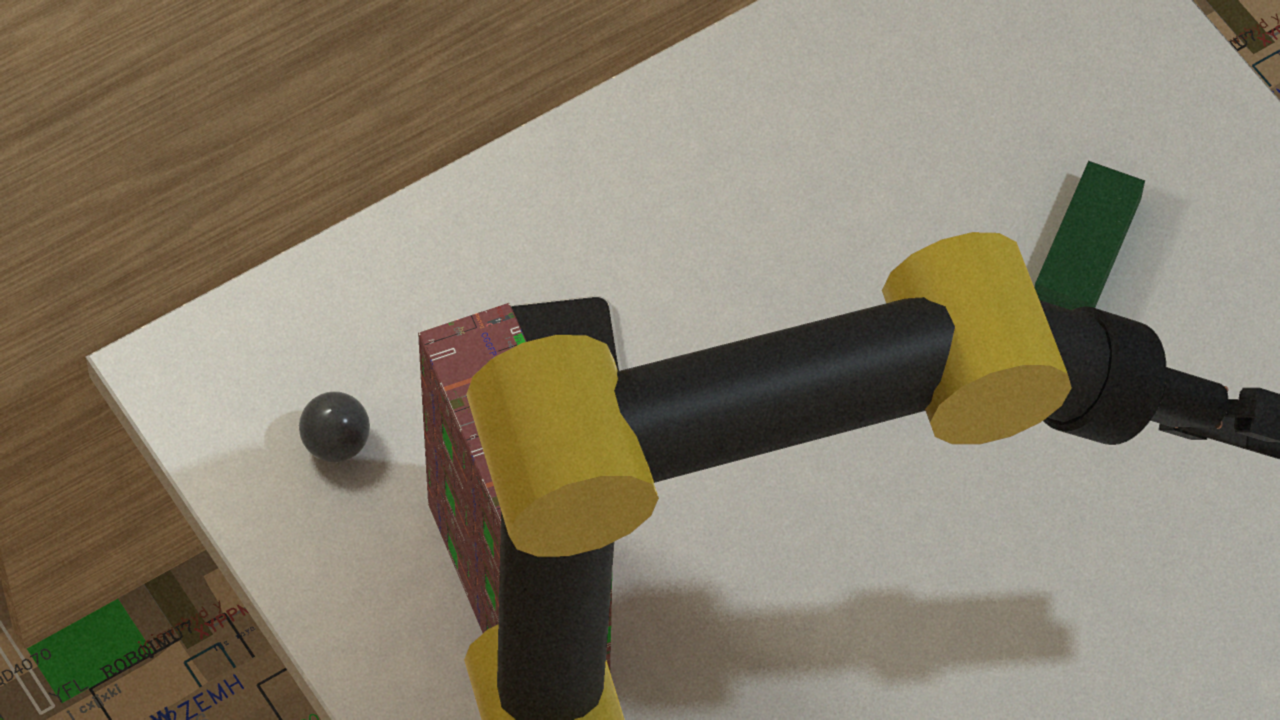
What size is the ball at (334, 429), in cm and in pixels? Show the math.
Real size ≈ 4.5 cm
Edge pixels: (334, 391), (334, 462)
Size in pixels = 462 - 391 = 71 px
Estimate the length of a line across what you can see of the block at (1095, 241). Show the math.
Real size ≈ 4.1 cm
Edge pixels: (1060, 226), (1118, 251)
Size in pixels = sqrt((1118 - 1060)^2 + (251 - 226)^2) = 63 px
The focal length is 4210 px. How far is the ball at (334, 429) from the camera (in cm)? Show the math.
Distance = focal length * real size / size in pixels = 4210 * 4.5 / 71 = 266.8 cm
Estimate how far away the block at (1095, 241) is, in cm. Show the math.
Distance = focal length * real size / size in pixels = 4210 * 4.1 / 63 = 274.0 cm
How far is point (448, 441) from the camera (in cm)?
250.8
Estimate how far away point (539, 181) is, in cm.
279.5
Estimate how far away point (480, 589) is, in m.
2.57
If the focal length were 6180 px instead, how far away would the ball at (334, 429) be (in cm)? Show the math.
Distance = focal length * real size / size in pixels = 6180 * 4.5 / 71 = 391.7 cm
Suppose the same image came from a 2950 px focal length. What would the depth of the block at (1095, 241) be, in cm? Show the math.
Distance = focal length * real size / size in pixels = 2950 * 4.1 / 63 = 192.0 cm
